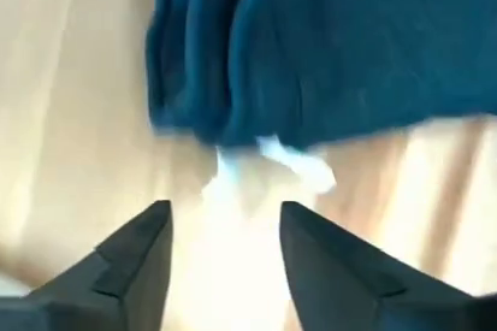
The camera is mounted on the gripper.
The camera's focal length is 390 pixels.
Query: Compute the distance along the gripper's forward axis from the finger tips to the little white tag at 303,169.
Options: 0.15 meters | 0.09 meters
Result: 0.09 meters
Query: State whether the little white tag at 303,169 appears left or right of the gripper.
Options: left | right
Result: right
